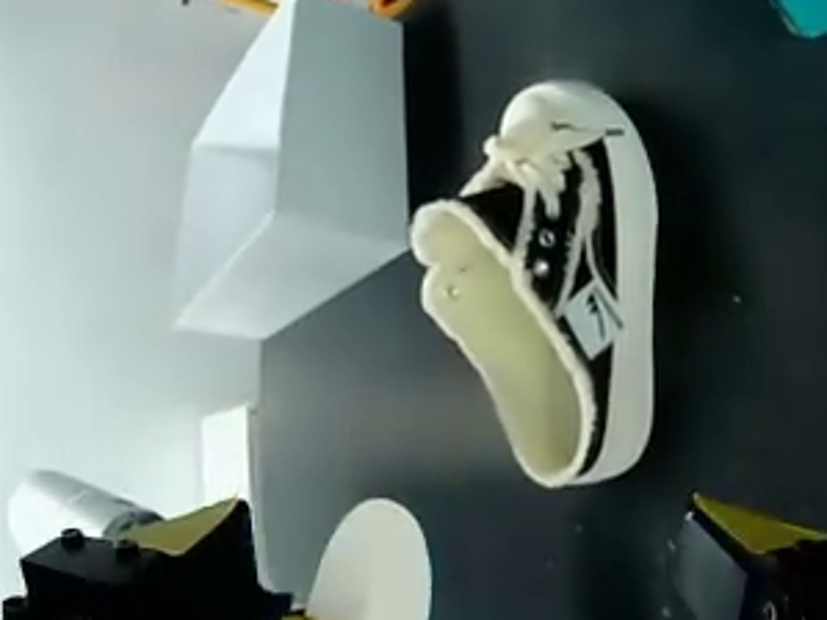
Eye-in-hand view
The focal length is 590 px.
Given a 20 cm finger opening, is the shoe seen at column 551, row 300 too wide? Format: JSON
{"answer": false}

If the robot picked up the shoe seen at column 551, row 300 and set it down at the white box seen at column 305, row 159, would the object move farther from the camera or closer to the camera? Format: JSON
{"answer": "farther"}

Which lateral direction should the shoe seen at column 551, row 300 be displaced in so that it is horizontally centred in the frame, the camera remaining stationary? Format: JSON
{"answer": "left"}

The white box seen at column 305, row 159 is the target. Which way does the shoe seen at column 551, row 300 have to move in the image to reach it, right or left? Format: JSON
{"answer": "left"}

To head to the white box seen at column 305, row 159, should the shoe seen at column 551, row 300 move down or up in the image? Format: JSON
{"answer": "up"}

